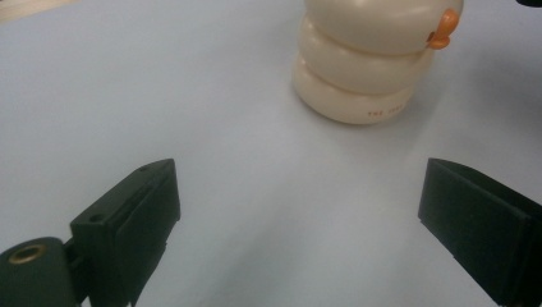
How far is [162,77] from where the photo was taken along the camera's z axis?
0.246m

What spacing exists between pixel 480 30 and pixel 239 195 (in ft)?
1.208

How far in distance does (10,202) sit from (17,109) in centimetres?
8.6

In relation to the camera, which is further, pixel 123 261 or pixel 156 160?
pixel 156 160

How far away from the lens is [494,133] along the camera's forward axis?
0.766ft

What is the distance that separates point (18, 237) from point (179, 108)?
130 mm

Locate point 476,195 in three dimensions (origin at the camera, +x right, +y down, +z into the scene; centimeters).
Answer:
(5.3, 1.1, 7.2)

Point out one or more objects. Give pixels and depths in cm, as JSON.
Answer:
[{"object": "pen holder", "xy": [367, 58], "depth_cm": 17.6}, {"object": "small orange knob", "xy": [442, 30], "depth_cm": 15.8}]

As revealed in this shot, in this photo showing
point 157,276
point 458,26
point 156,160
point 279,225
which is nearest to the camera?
point 157,276

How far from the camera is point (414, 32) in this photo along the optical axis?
15.7 cm

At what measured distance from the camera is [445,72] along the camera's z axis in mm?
283

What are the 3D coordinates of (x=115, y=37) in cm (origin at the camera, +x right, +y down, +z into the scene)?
(-15.6, -11.7, 27.7)

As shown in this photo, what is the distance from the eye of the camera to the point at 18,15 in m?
0.325

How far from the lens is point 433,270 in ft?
0.533

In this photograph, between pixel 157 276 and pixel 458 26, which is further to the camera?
pixel 458 26

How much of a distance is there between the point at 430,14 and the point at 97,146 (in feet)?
0.756

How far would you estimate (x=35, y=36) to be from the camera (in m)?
0.268

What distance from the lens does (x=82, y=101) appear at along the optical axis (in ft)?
0.730
